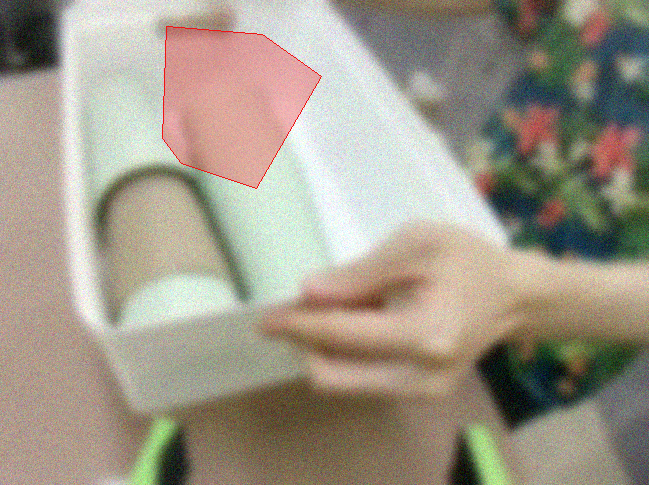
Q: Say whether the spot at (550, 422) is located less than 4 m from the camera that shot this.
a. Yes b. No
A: a
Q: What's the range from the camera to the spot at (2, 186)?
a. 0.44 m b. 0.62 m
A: b
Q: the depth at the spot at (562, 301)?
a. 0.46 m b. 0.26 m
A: b
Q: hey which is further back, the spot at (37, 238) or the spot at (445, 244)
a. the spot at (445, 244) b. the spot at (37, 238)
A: b
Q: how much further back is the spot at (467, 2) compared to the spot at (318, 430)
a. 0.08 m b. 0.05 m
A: a
